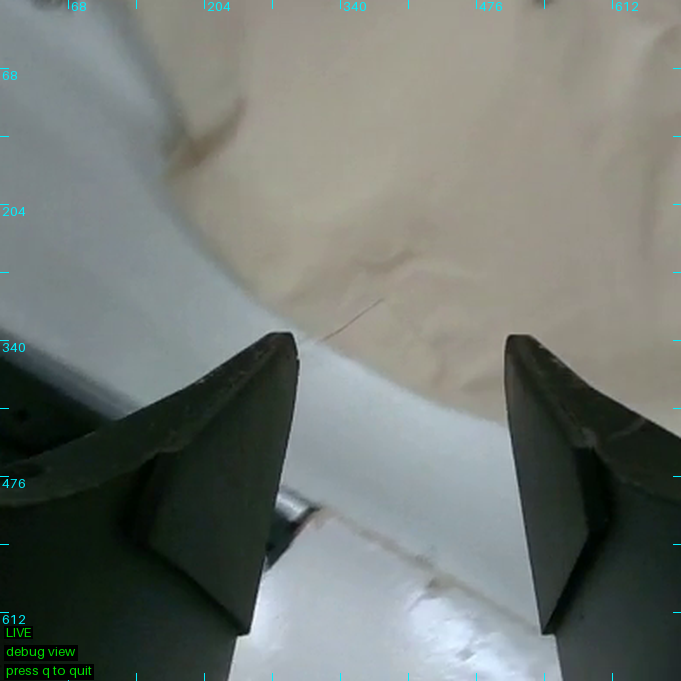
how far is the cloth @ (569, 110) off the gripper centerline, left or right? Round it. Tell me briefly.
Approximately 7 cm right.

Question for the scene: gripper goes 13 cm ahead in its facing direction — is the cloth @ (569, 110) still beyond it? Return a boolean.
true

